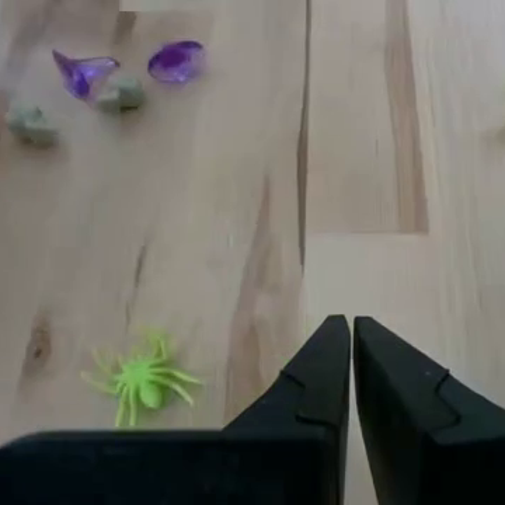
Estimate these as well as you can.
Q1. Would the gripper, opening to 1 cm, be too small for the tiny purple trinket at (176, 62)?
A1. yes

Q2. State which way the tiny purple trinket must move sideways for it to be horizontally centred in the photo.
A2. right

